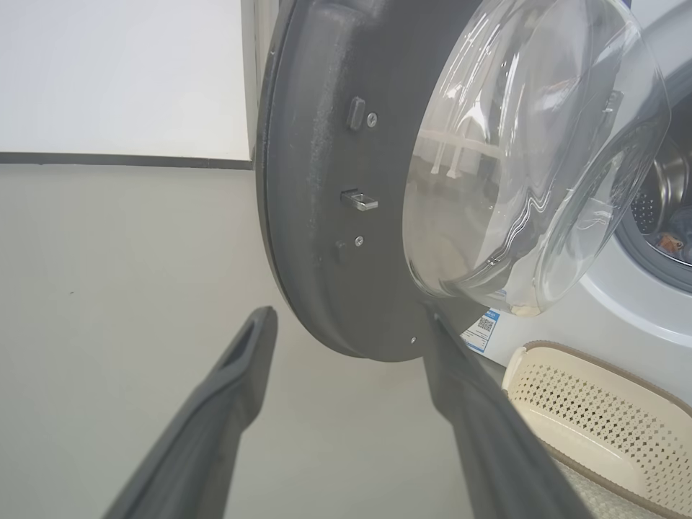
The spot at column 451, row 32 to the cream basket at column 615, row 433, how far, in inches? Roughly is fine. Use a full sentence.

A straight line from the spot at column 451, row 32 to the cream basket at column 615, row 433 would be 27 in long.

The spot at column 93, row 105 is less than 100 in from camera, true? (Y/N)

Y.

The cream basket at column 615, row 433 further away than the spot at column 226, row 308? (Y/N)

N.

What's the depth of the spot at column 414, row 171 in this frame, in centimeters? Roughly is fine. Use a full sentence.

The camera is separated from the spot at column 414, row 171 by 25 cm.

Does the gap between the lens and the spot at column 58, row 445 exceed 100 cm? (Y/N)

N.

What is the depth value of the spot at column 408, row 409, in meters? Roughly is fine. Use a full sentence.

The z-distance from the camera to the spot at column 408, row 409 is 0.60 m.

